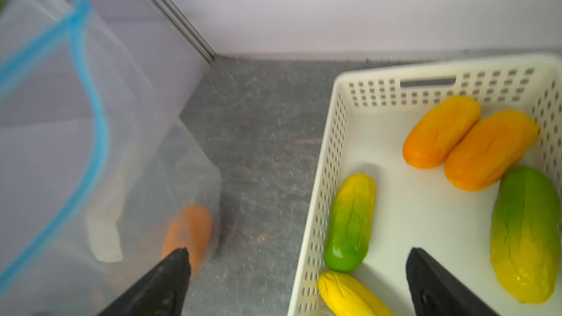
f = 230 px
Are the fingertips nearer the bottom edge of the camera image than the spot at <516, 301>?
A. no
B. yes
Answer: A
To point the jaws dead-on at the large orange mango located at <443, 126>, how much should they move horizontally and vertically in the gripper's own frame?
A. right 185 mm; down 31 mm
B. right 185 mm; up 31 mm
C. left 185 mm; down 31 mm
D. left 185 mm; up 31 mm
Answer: A
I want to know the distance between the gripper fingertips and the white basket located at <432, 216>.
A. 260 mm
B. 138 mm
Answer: A
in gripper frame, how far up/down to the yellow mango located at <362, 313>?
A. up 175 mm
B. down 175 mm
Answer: B
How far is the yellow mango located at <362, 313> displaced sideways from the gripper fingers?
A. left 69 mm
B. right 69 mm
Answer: B
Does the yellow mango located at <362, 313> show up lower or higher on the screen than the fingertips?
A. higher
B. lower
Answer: B
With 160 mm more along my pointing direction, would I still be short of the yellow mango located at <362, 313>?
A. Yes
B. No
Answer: B
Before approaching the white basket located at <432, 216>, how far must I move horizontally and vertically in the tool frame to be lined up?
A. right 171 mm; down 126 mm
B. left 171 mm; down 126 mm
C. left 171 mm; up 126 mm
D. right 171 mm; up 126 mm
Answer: A
